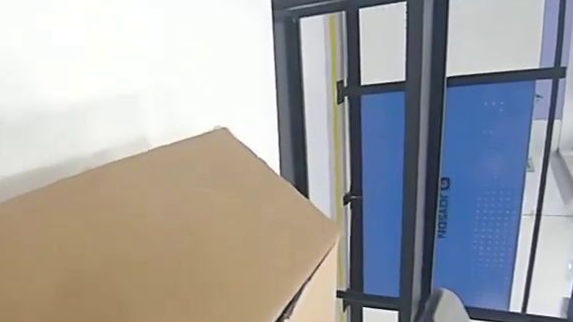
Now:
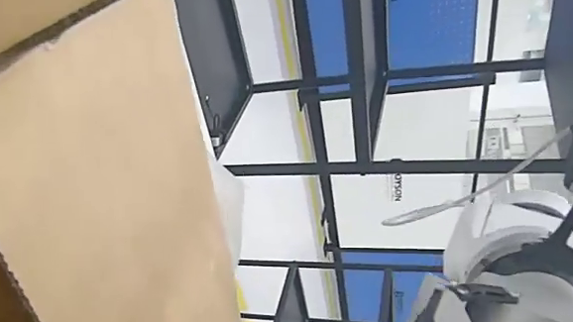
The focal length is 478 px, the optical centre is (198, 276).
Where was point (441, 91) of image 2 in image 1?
[481, 320]
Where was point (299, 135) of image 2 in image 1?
out of view
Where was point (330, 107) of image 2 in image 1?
[373, 315]
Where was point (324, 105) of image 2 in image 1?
[367, 311]
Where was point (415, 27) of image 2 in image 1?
[460, 261]
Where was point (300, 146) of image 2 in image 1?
out of view
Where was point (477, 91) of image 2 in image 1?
out of view
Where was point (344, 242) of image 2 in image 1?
out of view
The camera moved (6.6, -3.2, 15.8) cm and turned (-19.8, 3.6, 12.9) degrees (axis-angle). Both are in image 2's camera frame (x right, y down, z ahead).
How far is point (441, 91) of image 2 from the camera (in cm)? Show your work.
Match in image 1: (481, 320)
Lens distortion: too large to triangulate
Depth ≈ 307.2 cm
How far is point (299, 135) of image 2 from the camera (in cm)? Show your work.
Match in image 1: out of view, so can't triangulate
Depth ≈ 314.4 cm
